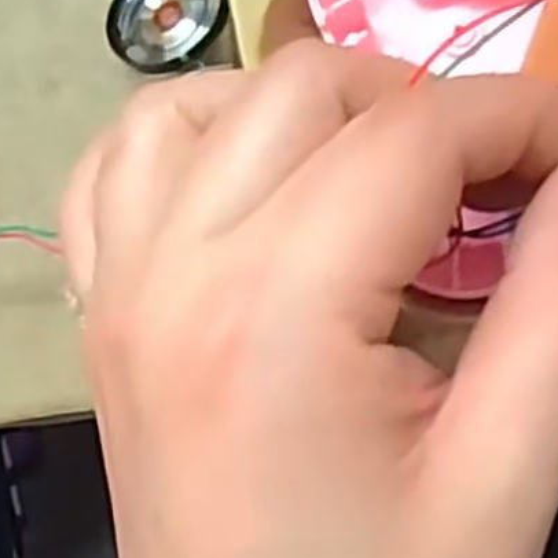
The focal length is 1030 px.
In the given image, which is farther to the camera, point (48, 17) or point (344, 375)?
point (48, 17)

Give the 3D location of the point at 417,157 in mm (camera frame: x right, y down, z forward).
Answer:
(18, -16, 136)

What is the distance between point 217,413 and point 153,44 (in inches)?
4.58

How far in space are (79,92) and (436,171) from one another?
0.12 meters

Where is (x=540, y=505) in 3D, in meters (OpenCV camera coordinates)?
(0.035, 0.030, 0.142)

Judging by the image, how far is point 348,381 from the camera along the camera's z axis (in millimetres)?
129

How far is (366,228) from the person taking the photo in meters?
0.13

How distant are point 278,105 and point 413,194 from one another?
0.03 m

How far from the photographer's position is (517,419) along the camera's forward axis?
0.461ft

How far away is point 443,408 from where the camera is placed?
0.466 feet

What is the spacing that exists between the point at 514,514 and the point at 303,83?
0.07 m

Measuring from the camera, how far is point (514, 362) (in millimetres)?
143

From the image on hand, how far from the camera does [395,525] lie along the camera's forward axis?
0.437 ft

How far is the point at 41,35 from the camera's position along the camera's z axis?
0.767 feet

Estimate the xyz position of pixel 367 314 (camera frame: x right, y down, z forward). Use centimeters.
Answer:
(1.1, 0.4, 13.2)

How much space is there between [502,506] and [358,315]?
0.03 metres

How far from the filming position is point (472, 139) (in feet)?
0.47

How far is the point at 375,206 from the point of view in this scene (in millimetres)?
134
